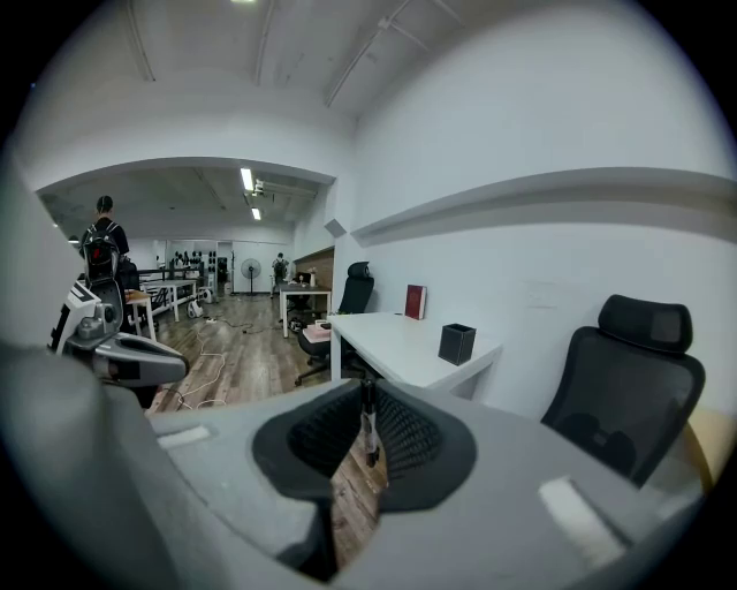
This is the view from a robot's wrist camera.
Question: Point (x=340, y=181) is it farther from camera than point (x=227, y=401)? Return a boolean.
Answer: True

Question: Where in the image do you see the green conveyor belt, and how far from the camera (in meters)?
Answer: Green conveyor belt not visible.

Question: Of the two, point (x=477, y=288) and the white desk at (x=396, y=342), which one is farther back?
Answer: Point (x=477, y=288).

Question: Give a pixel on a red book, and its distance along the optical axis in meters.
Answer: (x=413, y=301), 1.151 m

